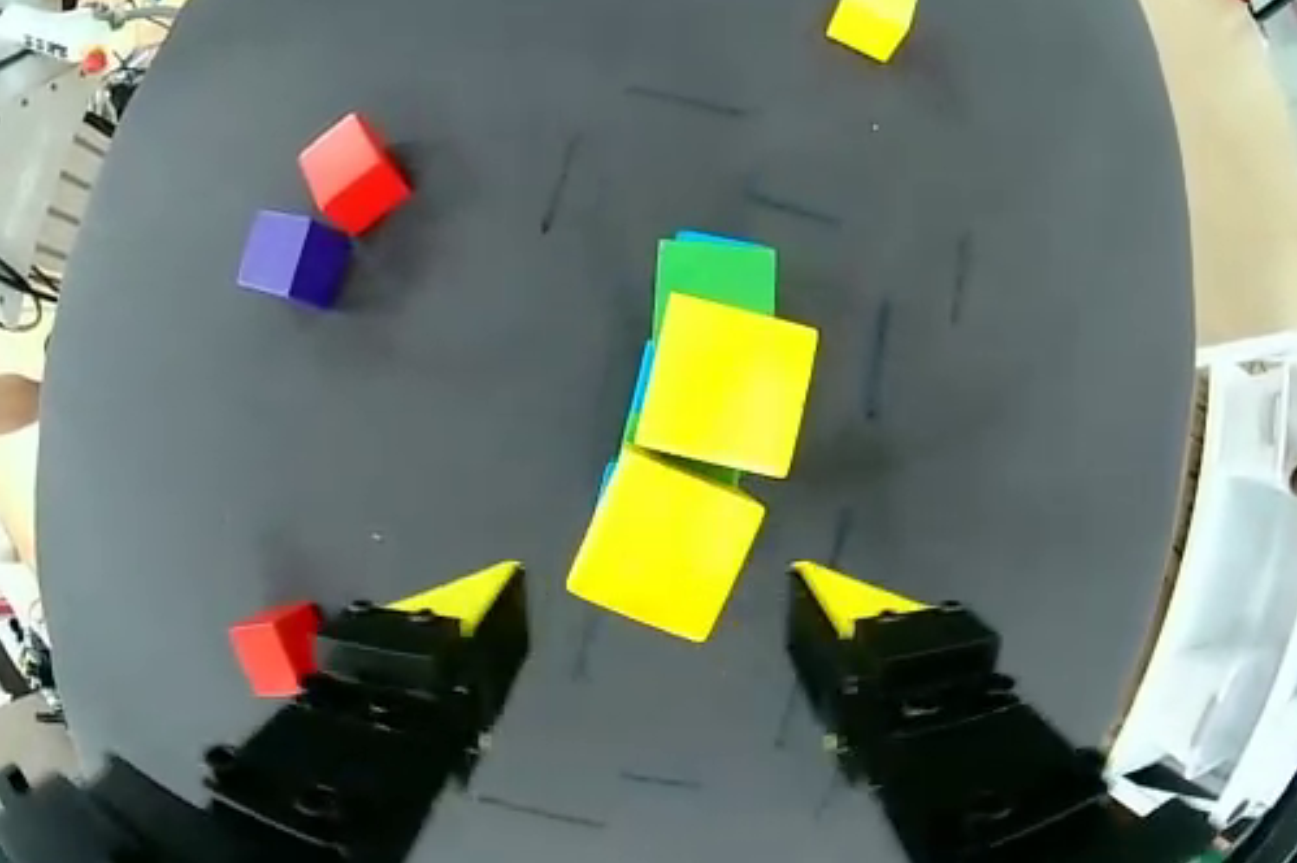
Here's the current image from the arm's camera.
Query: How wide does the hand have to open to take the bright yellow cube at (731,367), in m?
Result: About 0.029m.
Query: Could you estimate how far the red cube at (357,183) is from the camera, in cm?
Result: About 16.3cm.
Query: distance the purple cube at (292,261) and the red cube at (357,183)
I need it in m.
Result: About 0.036m.
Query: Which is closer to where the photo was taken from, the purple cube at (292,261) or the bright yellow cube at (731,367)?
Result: The bright yellow cube.
